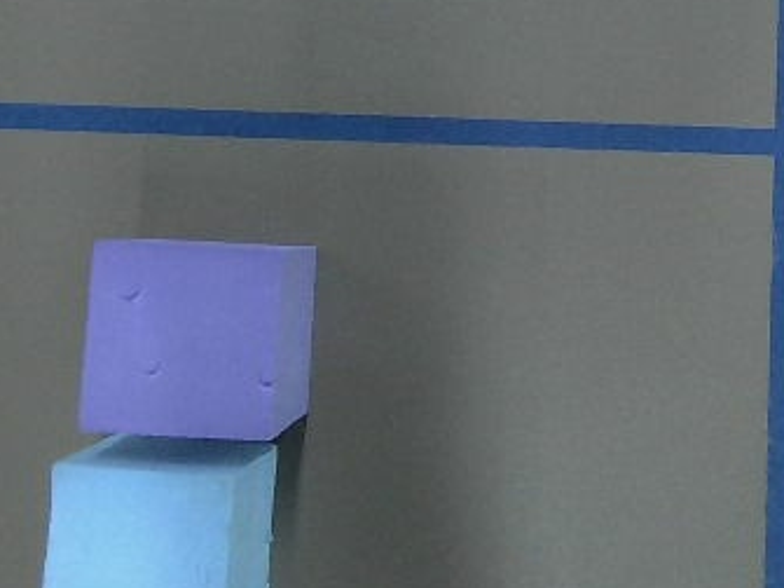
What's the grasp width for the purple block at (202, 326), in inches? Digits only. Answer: 3.0
